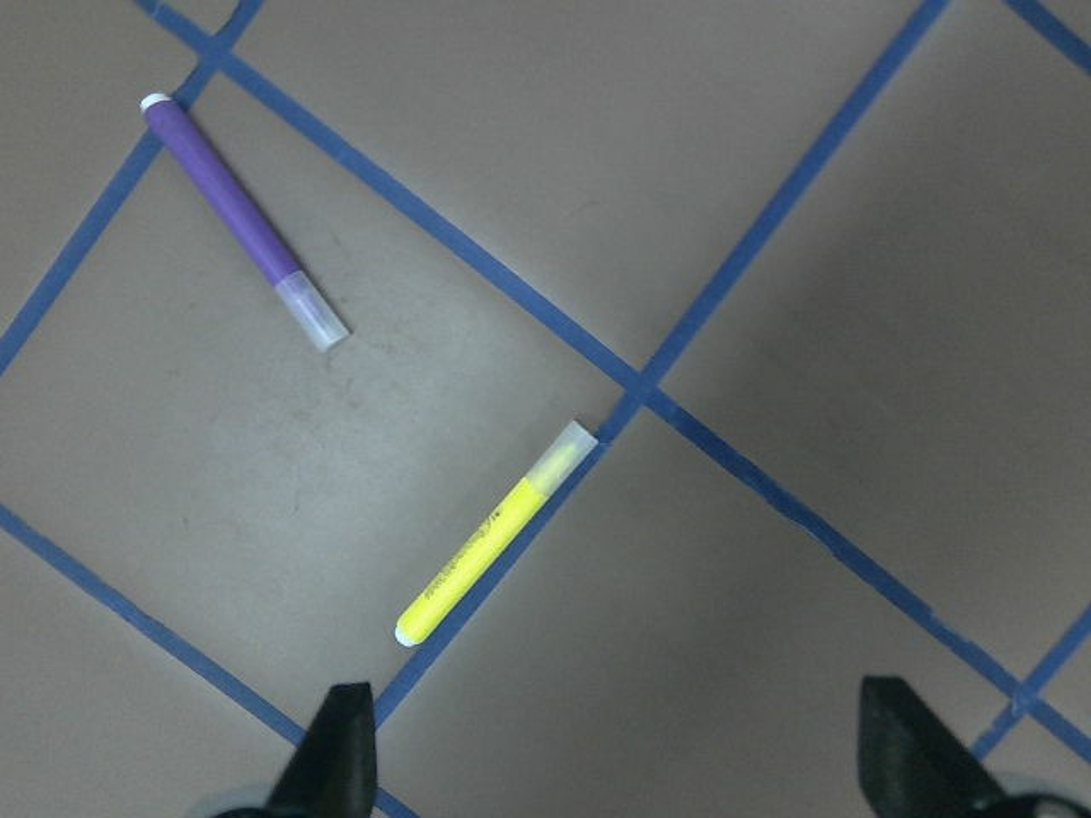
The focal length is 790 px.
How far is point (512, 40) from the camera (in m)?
0.310
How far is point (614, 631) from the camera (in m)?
0.346
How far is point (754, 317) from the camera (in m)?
0.323
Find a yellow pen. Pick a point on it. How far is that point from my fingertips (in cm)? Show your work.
Where the fingertips would meet: pixel (611, 694), depth ~ 16.0 cm
Yellow pen: pixel (573, 443), depth ~ 33.3 cm
Ahead = object depth - fingertip depth = 33.3 - 16.0 = 17.3 cm
Right of the fingertips ~ -0.3 cm
Down from the fingertips ~ -4.3 cm
Distance = sqrt(ahead**2 + right**2 + down**2) = sqrt(17.3**2 + (-0.3)**2 + (-4.3)**2) = 17.8 cm
